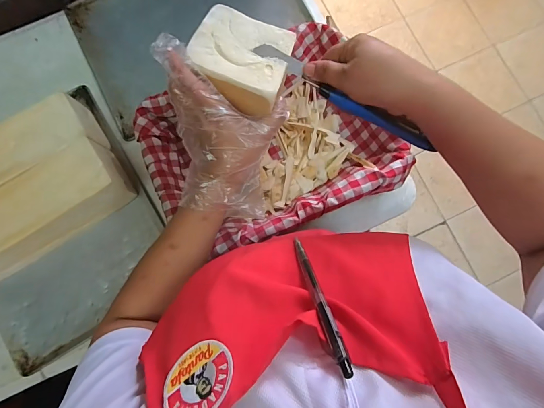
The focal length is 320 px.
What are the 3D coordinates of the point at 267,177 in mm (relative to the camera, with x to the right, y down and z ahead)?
(-9, -50, 604)

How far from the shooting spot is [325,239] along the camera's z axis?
303 millimetres

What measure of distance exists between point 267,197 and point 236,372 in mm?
410

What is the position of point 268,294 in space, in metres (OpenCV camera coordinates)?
(-0.002, 0.071, 0.252)

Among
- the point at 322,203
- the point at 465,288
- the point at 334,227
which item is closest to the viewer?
the point at 465,288

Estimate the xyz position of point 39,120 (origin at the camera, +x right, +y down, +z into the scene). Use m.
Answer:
(-0.388, -0.139, 0.533)

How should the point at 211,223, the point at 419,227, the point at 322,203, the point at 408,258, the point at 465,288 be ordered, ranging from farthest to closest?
the point at 419,227
the point at 322,203
the point at 211,223
the point at 408,258
the point at 465,288

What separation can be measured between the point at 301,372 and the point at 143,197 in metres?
0.50

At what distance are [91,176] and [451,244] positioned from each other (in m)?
1.34

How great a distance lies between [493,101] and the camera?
53.42 inches

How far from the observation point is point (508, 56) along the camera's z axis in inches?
54.71

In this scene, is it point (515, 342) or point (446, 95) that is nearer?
point (515, 342)

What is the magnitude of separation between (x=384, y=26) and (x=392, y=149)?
1184 mm

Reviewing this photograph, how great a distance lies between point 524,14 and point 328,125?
1.58 meters

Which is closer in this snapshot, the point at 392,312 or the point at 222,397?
the point at 222,397

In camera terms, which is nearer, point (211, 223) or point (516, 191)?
point (516, 191)

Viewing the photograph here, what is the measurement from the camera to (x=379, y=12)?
4.748 ft

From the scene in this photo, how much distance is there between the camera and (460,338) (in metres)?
0.20

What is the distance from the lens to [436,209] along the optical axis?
1337mm

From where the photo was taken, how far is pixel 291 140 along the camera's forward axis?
0.61 meters

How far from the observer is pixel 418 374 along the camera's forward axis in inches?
7.58

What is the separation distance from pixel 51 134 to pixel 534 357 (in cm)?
65.4

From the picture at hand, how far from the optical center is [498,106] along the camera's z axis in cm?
135.2
